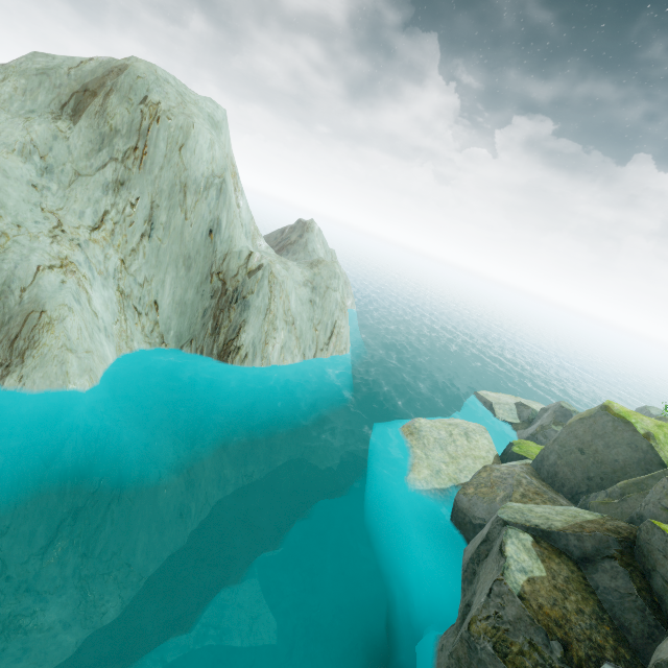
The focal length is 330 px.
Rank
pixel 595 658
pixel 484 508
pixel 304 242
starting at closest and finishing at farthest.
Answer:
pixel 595 658 → pixel 484 508 → pixel 304 242

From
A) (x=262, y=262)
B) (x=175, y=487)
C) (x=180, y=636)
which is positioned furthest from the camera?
(x=262, y=262)

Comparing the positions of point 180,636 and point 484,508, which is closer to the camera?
point 180,636

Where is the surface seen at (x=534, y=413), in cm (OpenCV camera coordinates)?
(1608, 639, 2673)

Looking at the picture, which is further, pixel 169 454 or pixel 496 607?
pixel 169 454

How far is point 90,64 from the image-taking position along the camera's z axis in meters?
17.0

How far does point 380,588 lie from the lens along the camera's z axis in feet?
48.3

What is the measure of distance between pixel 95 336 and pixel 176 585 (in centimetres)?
1279

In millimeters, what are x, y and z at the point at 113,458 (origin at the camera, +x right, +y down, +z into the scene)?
(-10084, 5698, 15258)

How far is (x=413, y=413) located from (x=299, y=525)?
36.9m

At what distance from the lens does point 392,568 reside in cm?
1431

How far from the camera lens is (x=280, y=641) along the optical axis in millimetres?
11750

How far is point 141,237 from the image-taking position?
17.7 metres

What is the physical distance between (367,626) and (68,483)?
13.9 metres

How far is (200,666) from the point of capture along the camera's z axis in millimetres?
10484

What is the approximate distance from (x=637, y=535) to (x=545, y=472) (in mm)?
7877

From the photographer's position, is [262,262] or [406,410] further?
[406,410]

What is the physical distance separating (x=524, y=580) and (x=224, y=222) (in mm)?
20234

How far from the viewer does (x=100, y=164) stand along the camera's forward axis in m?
16.5

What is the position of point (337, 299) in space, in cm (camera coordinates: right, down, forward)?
(29, -275, 2625)

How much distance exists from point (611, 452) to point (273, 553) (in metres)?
15.0

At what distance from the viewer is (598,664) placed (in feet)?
22.3

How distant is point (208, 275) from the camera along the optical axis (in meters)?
19.6
